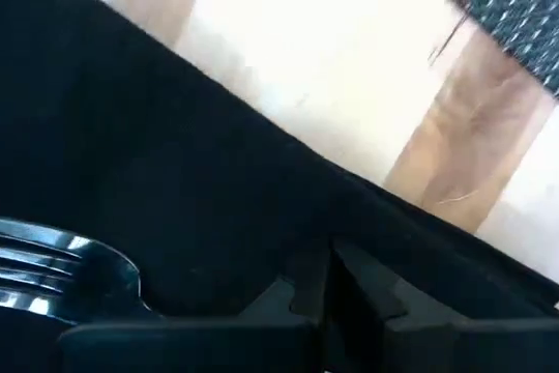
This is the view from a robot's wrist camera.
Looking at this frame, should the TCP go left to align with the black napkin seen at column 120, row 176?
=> yes
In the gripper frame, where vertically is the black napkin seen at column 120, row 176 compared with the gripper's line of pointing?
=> 2.7 centimeters up
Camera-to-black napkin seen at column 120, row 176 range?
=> approx. 9.3 centimeters
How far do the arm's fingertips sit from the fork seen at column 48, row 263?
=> approx. 8.3 centimeters
